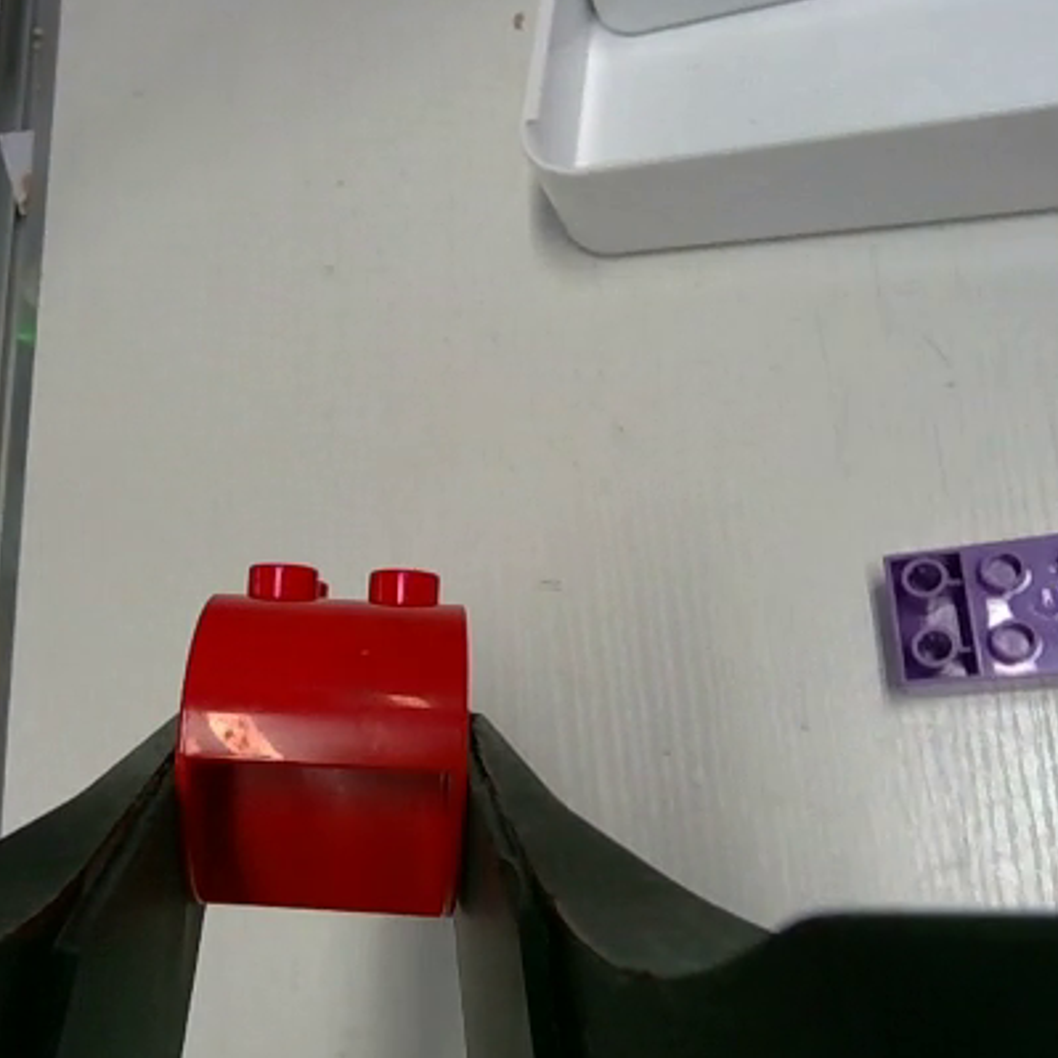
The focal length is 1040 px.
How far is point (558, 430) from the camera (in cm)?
30.9
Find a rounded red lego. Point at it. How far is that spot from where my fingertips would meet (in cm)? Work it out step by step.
Where the fingertips would meet: at (333, 736), depth ≈ 14.9 cm
Rounded red lego: at (327, 709), depth ≈ 11.6 cm
Ahead = object depth - fingertip depth = 11.6 - 14.9 = -3.3 cm
Right of the fingertips ≈ 0.1 cm
Down from the fingertips ≈ -0.7 cm
Straight-line distance = √(ahead² + right² + down²) = √((-3.3)² + 0.1² + (-0.7)²) = 3.4 cm
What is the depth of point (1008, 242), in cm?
26.5
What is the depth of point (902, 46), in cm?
28.8
